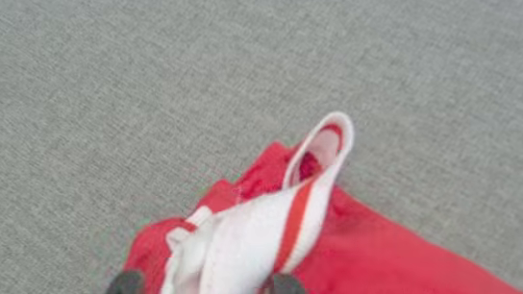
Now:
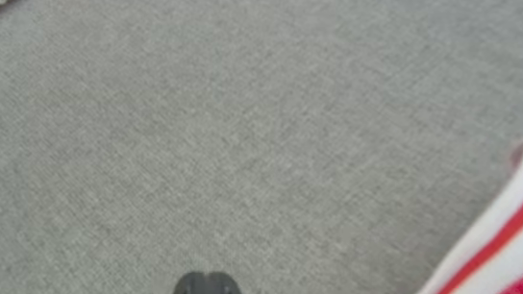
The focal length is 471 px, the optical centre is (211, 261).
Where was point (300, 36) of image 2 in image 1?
[95, 15]
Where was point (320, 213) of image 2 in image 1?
[108, 178]
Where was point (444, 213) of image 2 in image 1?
[196, 165]
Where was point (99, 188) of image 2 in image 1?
out of view
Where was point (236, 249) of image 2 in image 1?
[48, 217]
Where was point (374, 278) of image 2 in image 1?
[145, 224]
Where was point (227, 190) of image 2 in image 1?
[39, 169]
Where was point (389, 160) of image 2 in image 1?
[160, 126]
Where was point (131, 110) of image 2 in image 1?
out of view
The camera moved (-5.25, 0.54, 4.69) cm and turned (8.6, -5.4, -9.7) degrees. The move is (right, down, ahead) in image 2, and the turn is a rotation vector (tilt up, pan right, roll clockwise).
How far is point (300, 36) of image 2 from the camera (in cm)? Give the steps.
In image 1: (95, 15)
Lens distortion: small
With the camera's turn undone = (95, 15) rotated by (-8.6, 5.4, 9.7) degrees = (181, 91)
Shift in x = 181 − 300 = -119 px
Pixels from centre = 181 − 211 = -30 px
Depth = (focal length × move right − pixels from centre × move ahead) / shift = (471 × (-5.25) − (-30) × 4.69) / (-119) = (-2472.75 − (-140.7)) / (-119) = -2332.05 / (-119) = 19.6 cm
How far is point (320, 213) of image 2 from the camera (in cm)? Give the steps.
In image 1: (108, 178)
Lens distortion: small
With the camera's turn undone = (108, 178) rotated by (-8.6, 5.4, 9.7) degrees = (164, 238)
Shift in x = 164 − 320 = -156 px
Pixels from centre = 164 − 211 = -47 px
Depth = (focal length × move right − pixels from centre × move ahead) / shift = (471 × (-5.25) − (-47) × 4.69) / (-156) = (-2472.75 − (-220.43)) / (-156) = -2252.32 / (-156) = 14.4 cm
